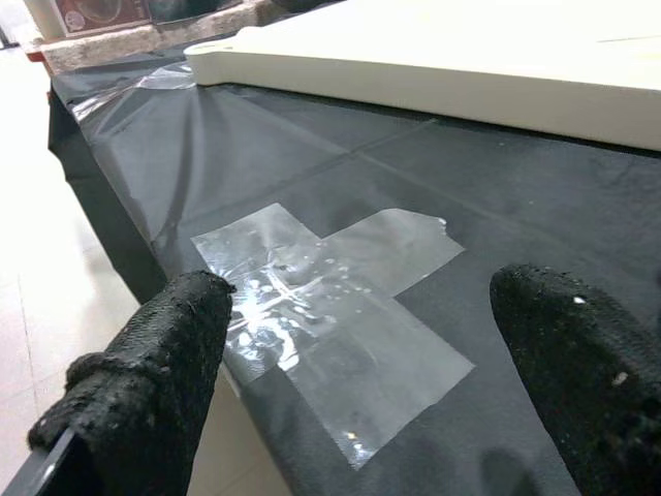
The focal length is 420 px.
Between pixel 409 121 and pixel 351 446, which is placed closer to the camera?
pixel 351 446

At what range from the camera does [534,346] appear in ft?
0.27

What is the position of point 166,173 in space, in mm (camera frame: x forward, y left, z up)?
(308, 125, 56)

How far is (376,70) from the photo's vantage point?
34.7cm

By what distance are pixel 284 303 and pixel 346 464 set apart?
0.08m

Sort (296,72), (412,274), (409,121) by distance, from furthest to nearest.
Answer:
(296,72), (409,121), (412,274)

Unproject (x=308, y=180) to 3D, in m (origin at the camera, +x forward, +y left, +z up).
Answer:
(0.273, 0.018, 0.045)

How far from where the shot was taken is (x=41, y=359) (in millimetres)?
1082

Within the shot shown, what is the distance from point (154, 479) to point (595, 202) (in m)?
0.23

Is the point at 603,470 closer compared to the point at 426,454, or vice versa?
the point at 603,470

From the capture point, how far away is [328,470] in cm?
12.8

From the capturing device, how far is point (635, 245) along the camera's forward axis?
0.608ft

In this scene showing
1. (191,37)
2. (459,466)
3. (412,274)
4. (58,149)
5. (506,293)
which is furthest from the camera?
(191,37)

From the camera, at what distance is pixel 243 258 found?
8.53 inches

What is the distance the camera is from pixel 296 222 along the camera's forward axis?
23.6 cm

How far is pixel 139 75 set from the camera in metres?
0.55

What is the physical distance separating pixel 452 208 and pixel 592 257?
71mm

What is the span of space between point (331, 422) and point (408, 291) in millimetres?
66

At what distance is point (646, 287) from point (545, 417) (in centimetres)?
12.1

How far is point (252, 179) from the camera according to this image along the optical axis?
0.931ft

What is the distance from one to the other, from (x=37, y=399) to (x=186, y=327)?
1185 mm

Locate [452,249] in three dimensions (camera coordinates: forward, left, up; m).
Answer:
(0.200, -0.056, 0.000)

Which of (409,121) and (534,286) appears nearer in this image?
(534,286)
